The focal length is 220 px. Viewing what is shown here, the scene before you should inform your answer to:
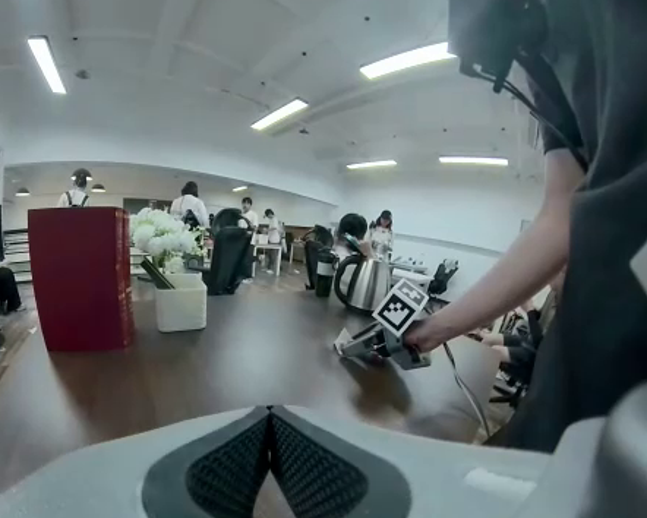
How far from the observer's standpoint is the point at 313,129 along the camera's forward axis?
4.577 metres

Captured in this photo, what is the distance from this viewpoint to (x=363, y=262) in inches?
33.30

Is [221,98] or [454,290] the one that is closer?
[221,98]

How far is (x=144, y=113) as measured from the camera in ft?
9.556

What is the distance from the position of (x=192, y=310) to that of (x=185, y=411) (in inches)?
10.56

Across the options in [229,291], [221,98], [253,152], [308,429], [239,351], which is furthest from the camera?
[253,152]

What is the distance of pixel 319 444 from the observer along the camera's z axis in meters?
0.064

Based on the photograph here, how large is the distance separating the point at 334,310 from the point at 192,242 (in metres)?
0.536

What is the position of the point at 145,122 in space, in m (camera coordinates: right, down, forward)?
(-2.997, -2.681, 2.975)

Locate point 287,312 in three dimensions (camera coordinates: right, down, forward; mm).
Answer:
(-115, 175, 703)

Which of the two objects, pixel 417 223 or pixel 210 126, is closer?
pixel 210 126

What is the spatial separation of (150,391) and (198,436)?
0.294 meters

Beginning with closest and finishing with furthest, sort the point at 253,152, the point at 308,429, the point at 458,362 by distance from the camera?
1. the point at 308,429
2. the point at 458,362
3. the point at 253,152

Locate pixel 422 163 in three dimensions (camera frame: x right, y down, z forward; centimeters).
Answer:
(250.8, -242.1, 548.2)

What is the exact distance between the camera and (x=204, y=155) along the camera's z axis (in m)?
3.915

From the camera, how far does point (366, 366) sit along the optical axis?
1.447ft

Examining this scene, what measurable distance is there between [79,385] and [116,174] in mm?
5317

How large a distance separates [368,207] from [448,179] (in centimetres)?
213.7

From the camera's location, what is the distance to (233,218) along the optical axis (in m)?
1.182

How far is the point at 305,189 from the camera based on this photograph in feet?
19.164

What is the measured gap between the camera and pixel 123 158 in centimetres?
282.4

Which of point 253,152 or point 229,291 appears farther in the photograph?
point 253,152

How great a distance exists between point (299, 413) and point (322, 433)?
0.020 m
